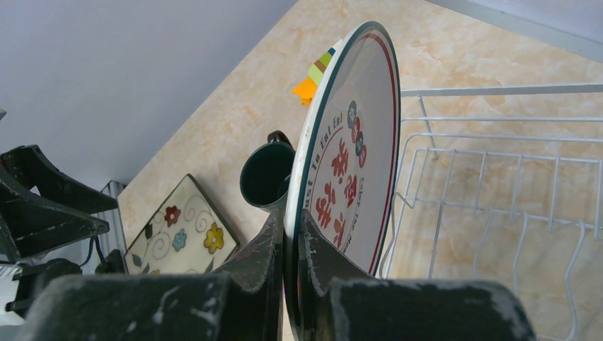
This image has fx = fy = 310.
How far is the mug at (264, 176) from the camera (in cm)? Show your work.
Physical size ≈ 10.7 cm
Edge pixels: (259, 207), (273, 131)
Size in pixels = √((273 − 259)² + (207 − 131)²) = 77 px
Distance from the camera = focal length × physical size ÷ size in pixels = 310 × 10.7 ÷ 77 = 43.1 cm
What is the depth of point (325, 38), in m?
0.560
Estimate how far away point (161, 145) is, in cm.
77.1
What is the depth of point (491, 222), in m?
0.315
